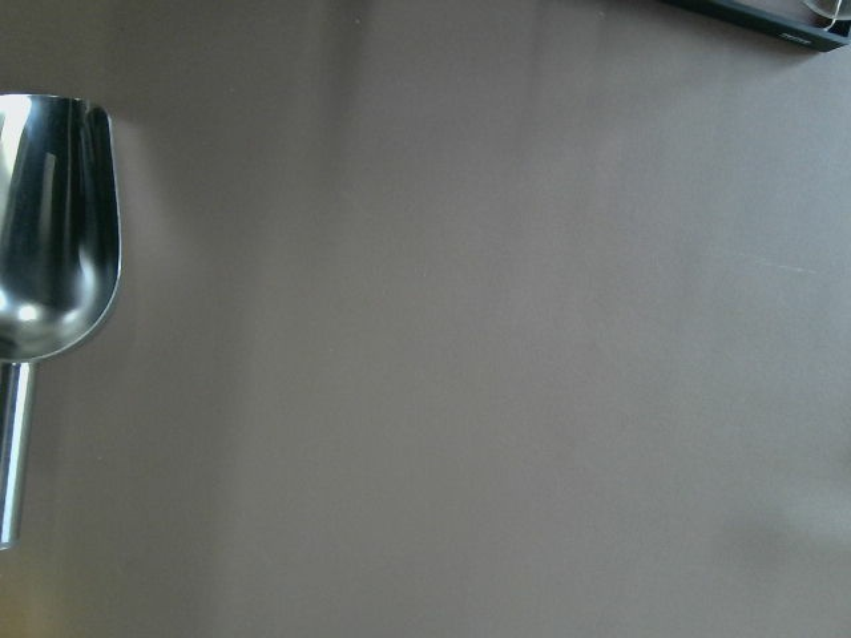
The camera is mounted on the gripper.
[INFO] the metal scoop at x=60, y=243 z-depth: 33.2 cm.
